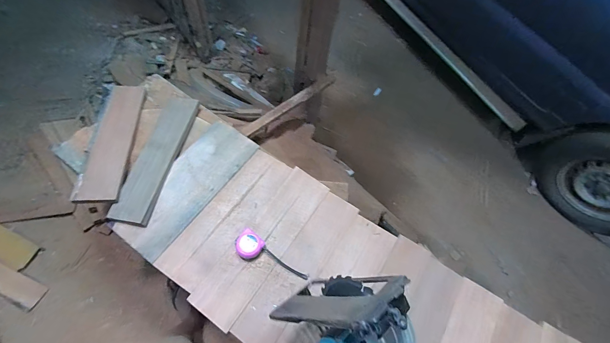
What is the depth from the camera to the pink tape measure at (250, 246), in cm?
76.0
